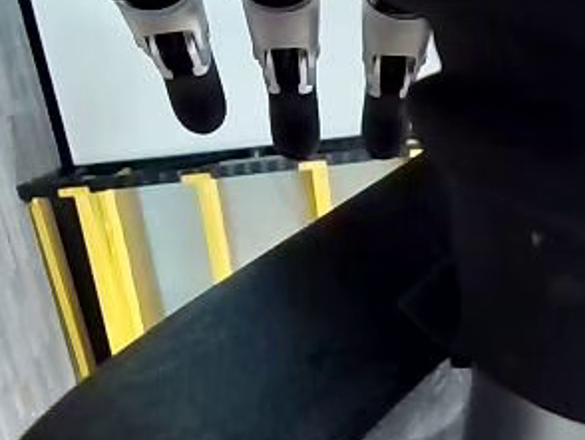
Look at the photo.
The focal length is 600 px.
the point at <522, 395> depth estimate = 6.6cm
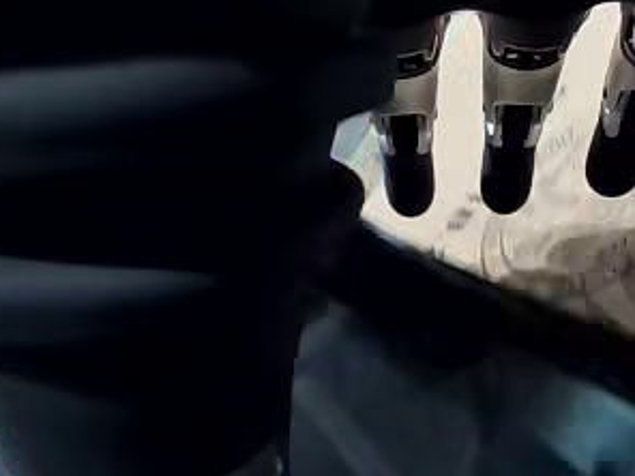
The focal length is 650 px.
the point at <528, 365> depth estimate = 15.9cm
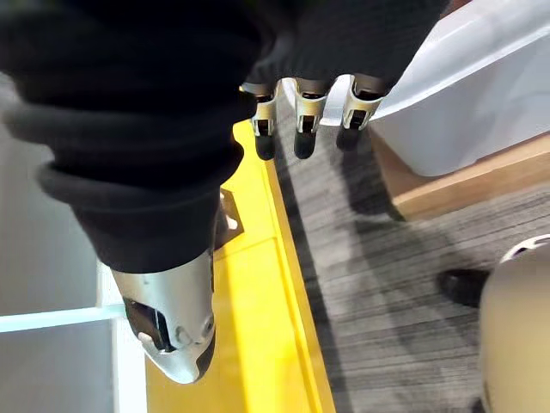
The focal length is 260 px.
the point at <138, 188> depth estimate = 5.2cm
